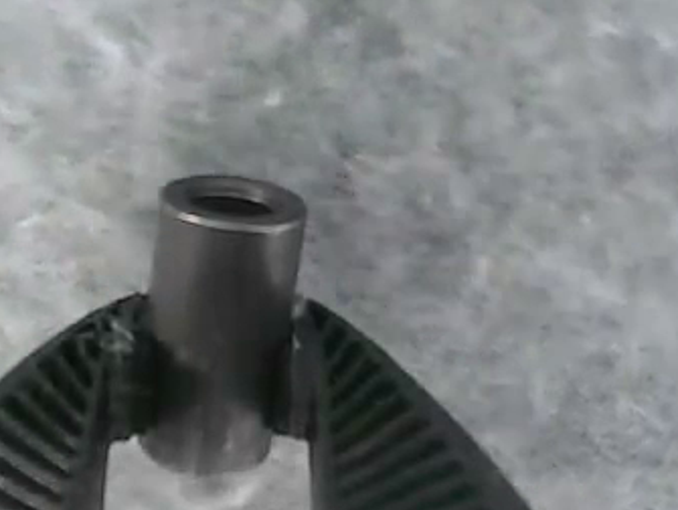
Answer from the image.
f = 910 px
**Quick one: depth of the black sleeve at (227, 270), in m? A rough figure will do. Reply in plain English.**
The camera sees the black sleeve at (227, 270) at a depth of 0.11 m.

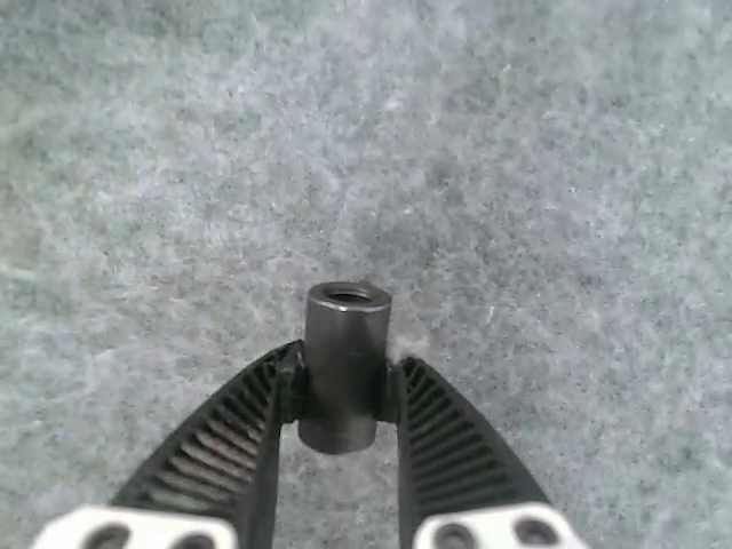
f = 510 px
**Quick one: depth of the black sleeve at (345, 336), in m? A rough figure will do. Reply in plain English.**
The camera sees the black sleeve at (345, 336) at a depth of 0.12 m.

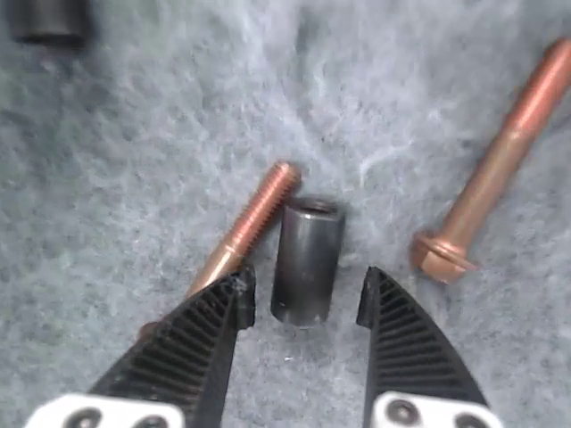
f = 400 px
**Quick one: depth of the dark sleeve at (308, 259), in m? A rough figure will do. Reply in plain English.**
The camera sees the dark sleeve at (308, 259) at a depth of 0.11 m.

